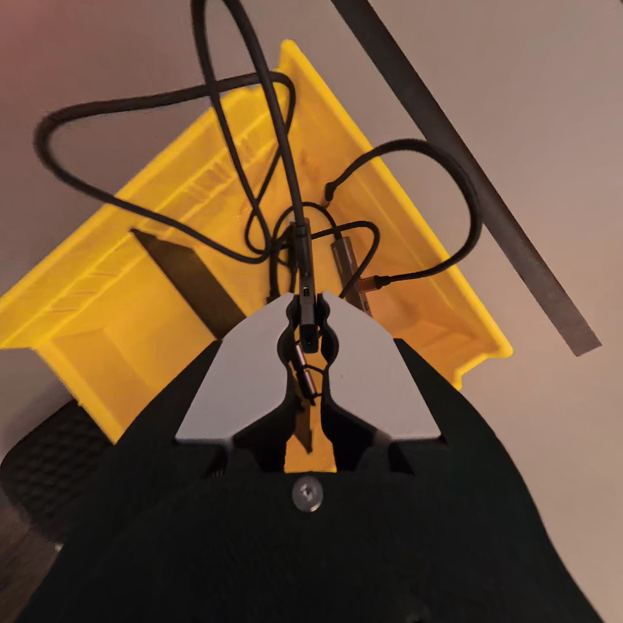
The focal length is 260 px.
Operator: Please verify whether the lens is less than 100 mm from pixel (47, 162).
Robot: no
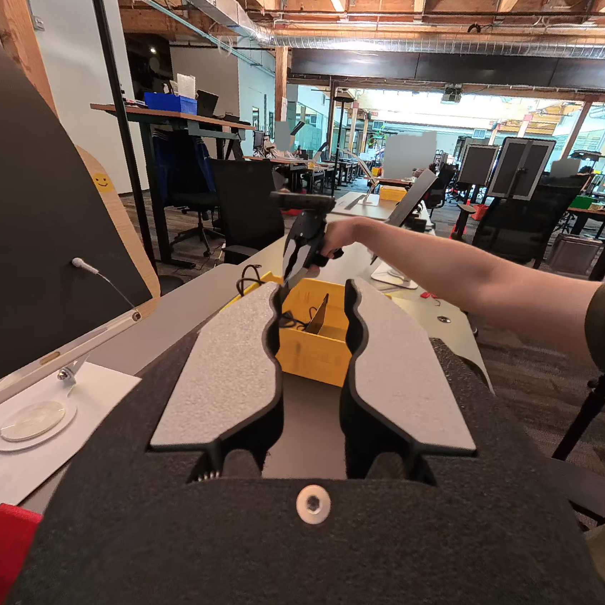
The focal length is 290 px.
Operator: Please verify whether the lens is less than 5000 mm from pixel (363, 209).
Robot: yes
